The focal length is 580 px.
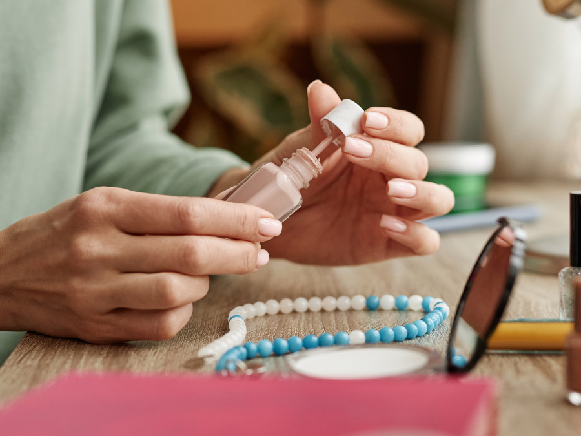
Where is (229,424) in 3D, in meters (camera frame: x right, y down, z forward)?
(-0.03, 0.09, 0.25)

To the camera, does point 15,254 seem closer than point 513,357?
No

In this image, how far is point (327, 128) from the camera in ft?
1.62

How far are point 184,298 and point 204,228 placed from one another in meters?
0.05

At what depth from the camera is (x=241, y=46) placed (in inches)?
86.6

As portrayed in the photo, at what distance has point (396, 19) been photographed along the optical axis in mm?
2301

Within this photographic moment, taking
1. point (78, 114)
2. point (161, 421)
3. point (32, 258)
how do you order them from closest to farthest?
point (161, 421) → point (32, 258) → point (78, 114)

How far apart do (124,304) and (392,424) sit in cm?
24

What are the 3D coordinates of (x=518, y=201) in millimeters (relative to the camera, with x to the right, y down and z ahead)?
(435, -31, 1080)

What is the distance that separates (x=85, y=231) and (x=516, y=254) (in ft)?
0.95

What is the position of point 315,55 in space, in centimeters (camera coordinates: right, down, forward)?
(10, -64, 228)

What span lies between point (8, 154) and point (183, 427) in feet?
1.93

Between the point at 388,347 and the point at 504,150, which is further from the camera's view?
the point at 504,150

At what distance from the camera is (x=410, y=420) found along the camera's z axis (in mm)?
238

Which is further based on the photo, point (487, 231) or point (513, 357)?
point (487, 231)

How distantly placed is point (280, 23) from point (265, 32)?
65mm

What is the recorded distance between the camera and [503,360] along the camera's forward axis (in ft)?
1.19

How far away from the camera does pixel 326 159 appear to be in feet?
1.85

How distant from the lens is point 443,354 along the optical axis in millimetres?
385

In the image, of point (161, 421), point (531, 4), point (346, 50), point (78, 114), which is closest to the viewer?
point (161, 421)

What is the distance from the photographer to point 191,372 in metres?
0.38

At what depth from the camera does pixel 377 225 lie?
586 mm

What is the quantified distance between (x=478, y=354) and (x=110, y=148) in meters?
0.69
